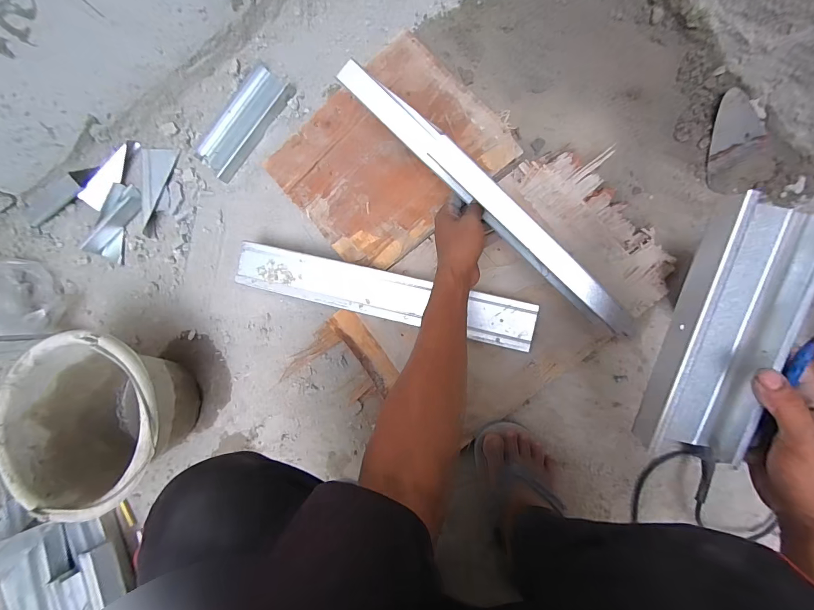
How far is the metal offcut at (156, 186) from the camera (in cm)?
68.1
